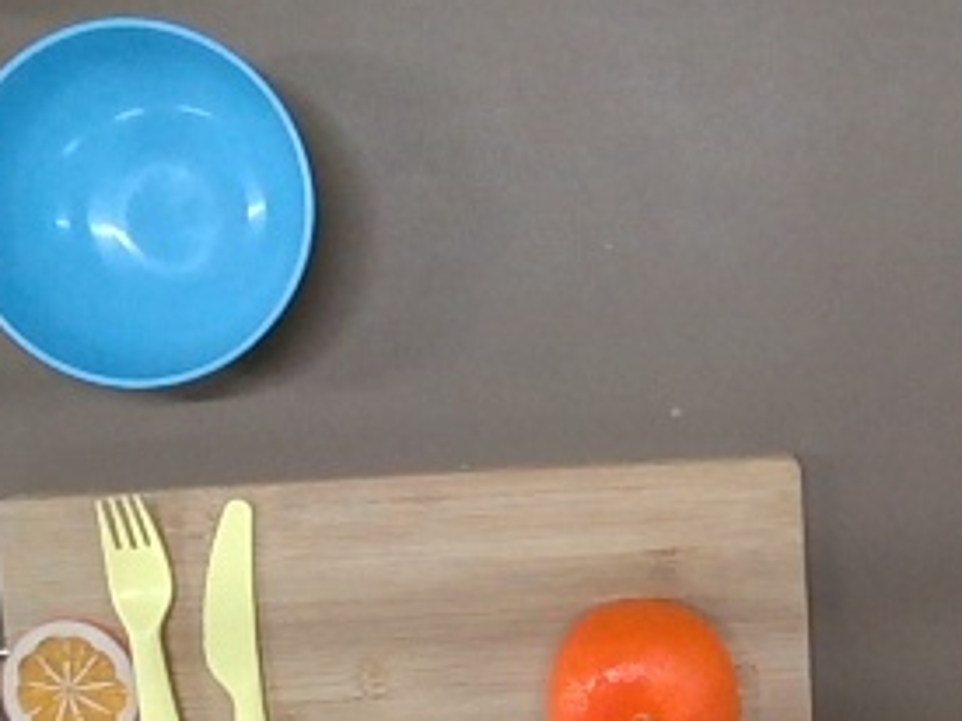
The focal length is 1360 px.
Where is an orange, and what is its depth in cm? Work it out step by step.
Pixel: (645, 708)
Edge pixels: (547, 698), (739, 698)
Size in the image = 739 - 547 = 192 px
Real size ≈ 7.2 cm
Distance from the camera = focal length · real size / size in the image = 1360 · 7.2 / 192 = 51.0 cm
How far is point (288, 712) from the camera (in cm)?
55.6
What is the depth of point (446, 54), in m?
0.543
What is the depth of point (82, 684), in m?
0.552
